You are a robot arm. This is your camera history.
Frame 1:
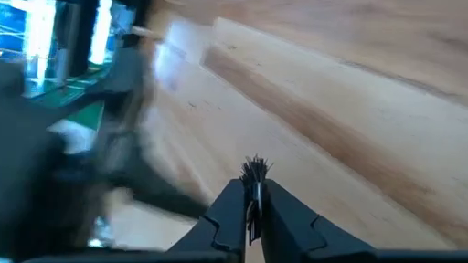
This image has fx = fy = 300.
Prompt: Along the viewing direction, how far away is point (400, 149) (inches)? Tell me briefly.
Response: Measured from the camera, point (400, 149) is 4.6 inches away.

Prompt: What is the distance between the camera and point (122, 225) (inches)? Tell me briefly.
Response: The distance between the lens and point (122, 225) is 14.6 inches.

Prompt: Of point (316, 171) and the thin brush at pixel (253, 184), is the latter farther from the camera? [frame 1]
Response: no

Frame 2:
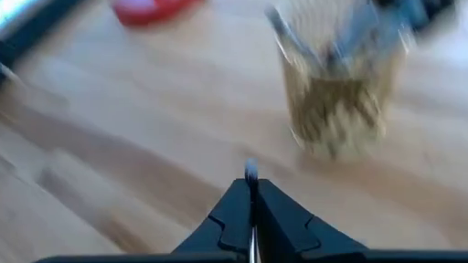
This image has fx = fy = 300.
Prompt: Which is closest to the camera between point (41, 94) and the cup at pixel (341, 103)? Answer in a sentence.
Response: Checking point (41, 94) against the cup at pixel (341, 103), the one with less depth is the cup at pixel (341, 103).

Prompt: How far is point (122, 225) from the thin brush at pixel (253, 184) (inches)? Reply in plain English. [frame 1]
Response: Straight-line distance, point (122, 225) to the thin brush at pixel (253, 184): 12.7 inches.

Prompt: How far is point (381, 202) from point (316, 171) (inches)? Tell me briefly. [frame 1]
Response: The estimated distance from point (316, 171) to point (381, 202) is 1.4 inches.

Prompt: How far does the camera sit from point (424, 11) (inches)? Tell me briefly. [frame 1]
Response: The scene depth at point (424, 11) is 4.6 inches.

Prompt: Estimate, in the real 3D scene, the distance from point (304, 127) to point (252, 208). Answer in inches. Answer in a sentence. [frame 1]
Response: In the real scene, point (304, 127) and point (252, 208) are separated by 2.7 inches, point to point.

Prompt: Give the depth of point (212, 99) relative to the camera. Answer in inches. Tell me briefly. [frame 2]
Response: The z-distance from the camera to point (212, 99) is 12.1 inches.

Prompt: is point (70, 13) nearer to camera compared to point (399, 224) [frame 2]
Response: no

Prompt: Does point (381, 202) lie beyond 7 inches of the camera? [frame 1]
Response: no

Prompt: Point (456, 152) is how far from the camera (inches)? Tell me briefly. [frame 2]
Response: Point (456, 152) has a depth from the camera of 8.8 inches.

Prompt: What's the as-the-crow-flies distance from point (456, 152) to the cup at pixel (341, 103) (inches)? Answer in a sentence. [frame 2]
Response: The real-world distance between point (456, 152) and the cup at pixel (341, 103) is approximately 4.0 inches.

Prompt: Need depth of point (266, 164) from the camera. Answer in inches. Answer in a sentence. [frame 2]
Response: Relative to the camera, point (266, 164) sits at a depth of 9.9 inches.

